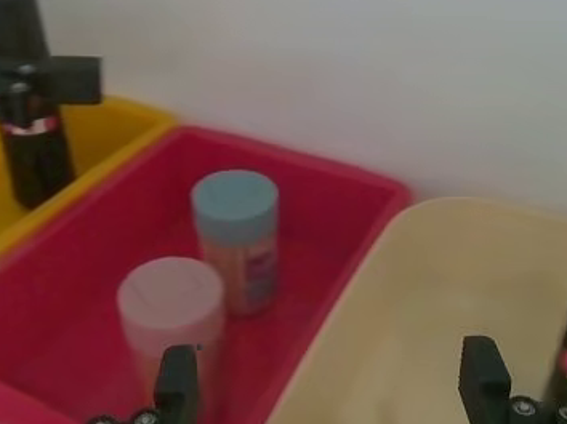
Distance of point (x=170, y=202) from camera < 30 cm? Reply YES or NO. NO
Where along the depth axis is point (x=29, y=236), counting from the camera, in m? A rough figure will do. 0.35 m
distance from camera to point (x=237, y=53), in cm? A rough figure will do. 42 cm
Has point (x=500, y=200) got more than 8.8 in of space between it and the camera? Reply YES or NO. YES
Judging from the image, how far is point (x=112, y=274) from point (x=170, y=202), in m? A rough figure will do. 0.07 m
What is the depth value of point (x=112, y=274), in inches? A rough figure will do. 16 in
